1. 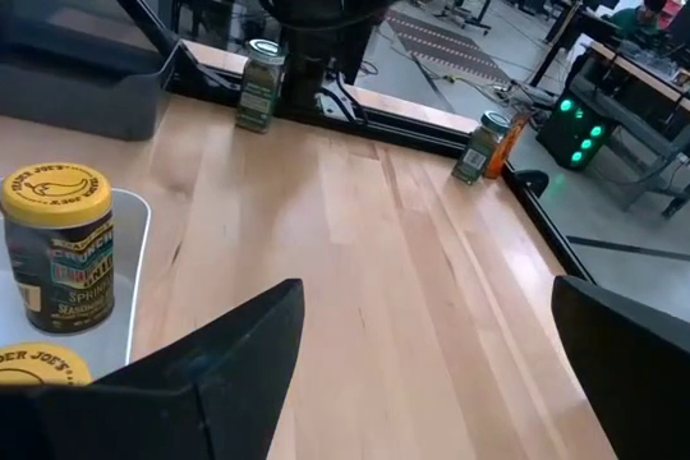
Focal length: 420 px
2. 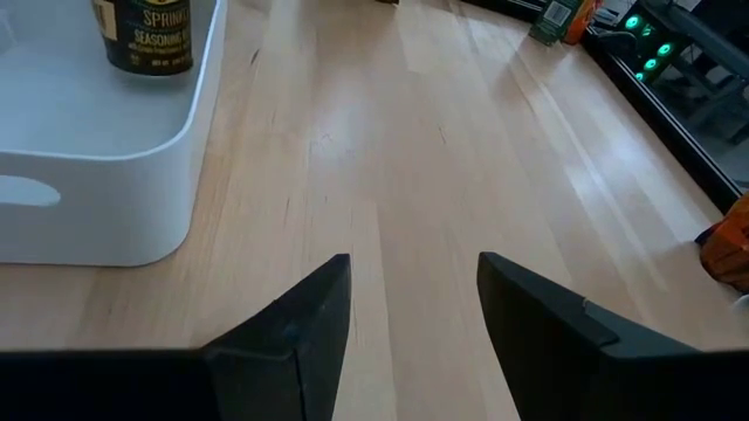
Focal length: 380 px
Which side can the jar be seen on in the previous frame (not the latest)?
left
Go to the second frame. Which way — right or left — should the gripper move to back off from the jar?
right
